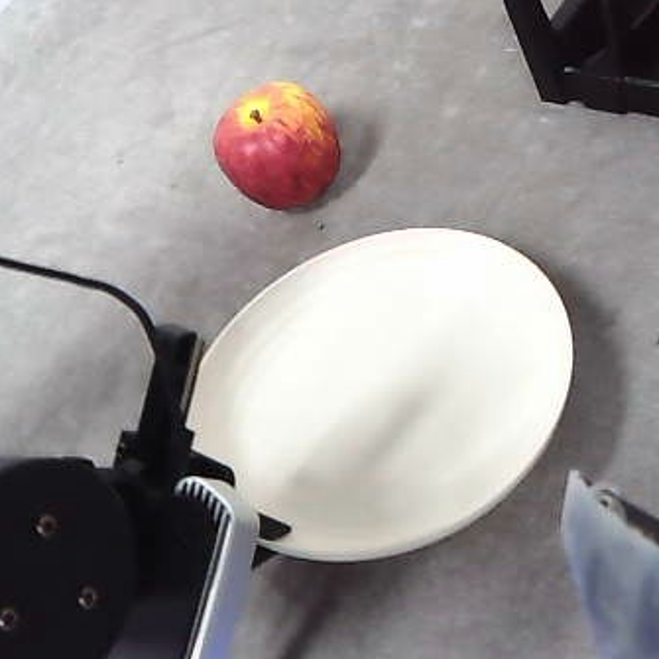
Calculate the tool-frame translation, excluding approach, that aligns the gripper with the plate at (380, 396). Right 5.1 cm; down 12.3 cm
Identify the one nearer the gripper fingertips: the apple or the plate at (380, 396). The plate
